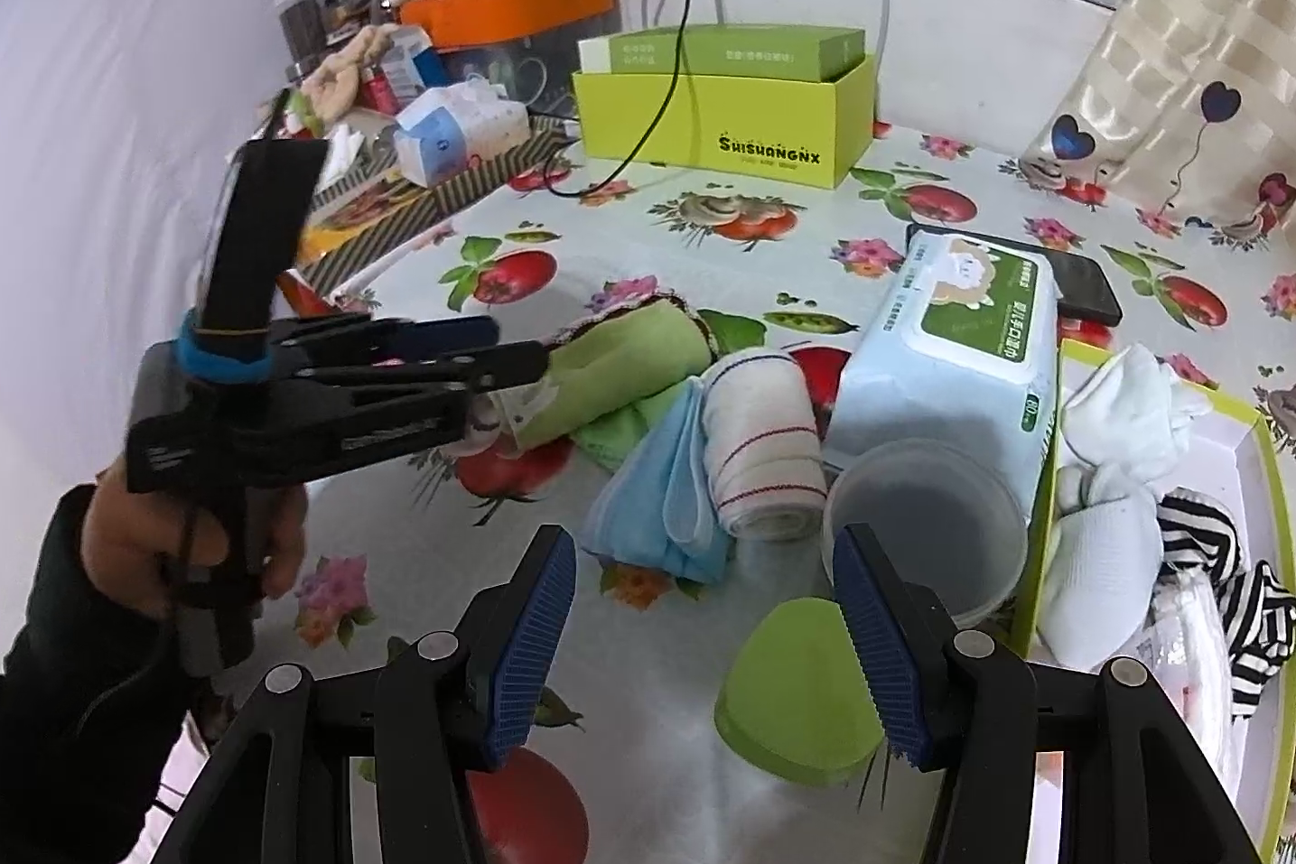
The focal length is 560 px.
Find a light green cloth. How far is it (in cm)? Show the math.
Pixel: (638, 354)
Endpoints: (504, 413), (699, 327)
Apparent size = √((699 − 504)² + (413 − 327)²) = 213 px
Physical size ≈ 10.7 cm
Distance = focal length × physical size ÷ apparent size = 560 × 10.7 ÷ 213 = 28.1 cm
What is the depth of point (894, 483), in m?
0.180
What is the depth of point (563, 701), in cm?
18.8
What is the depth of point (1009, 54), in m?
0.410
